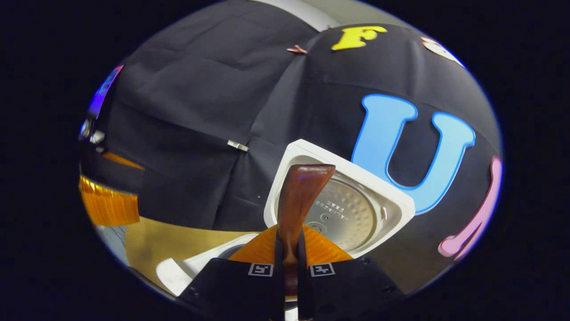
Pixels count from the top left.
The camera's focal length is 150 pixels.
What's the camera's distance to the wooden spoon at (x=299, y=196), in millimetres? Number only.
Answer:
90
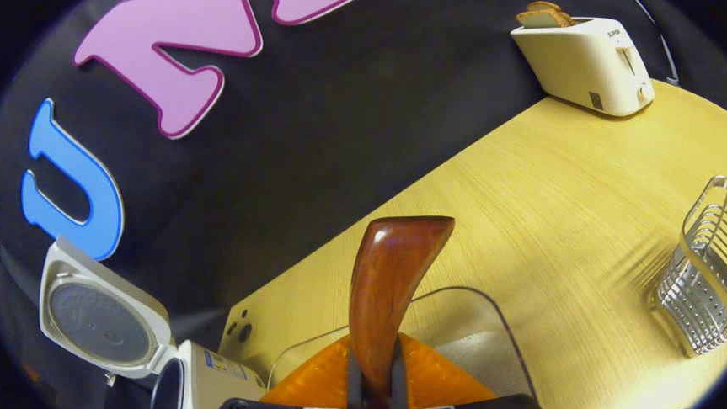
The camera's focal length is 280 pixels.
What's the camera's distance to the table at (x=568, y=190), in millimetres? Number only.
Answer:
248
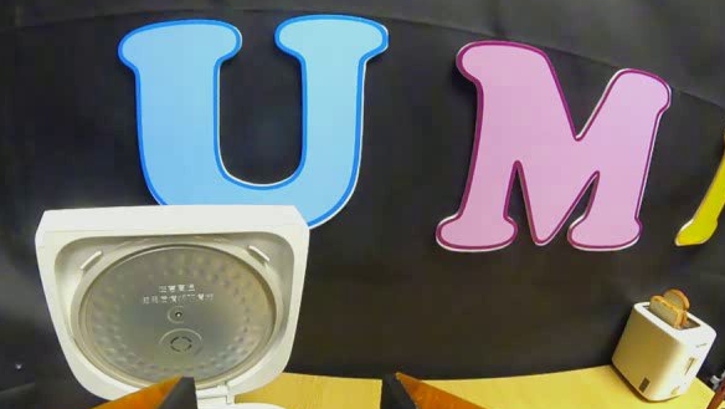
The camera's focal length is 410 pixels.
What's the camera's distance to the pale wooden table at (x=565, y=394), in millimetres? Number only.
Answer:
610
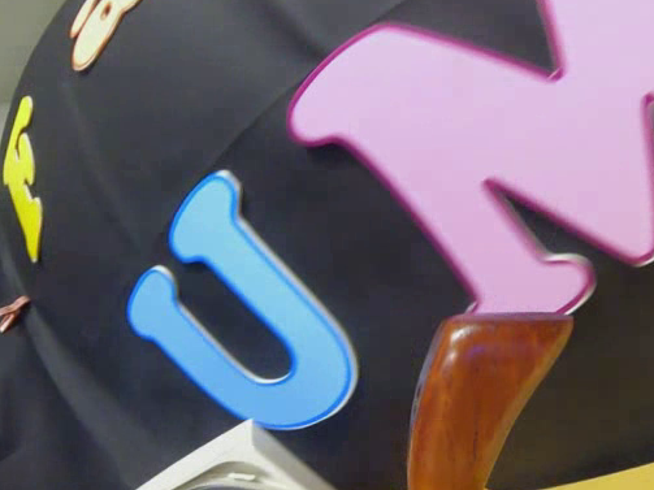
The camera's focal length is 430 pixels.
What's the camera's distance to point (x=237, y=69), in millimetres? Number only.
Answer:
346
